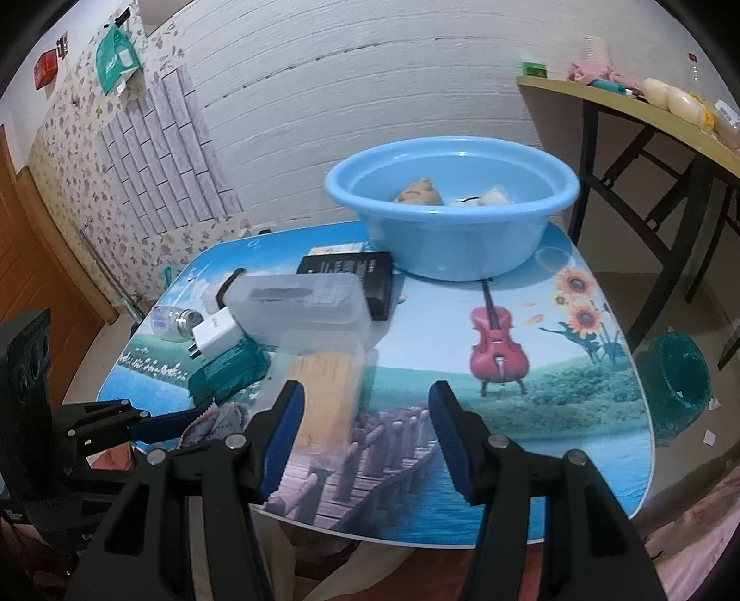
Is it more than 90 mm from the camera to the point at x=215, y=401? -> yes
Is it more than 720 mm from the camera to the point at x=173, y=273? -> yes
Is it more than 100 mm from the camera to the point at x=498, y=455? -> no
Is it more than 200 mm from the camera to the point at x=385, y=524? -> no
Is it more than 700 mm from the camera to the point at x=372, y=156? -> no
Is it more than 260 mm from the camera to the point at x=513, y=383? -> no
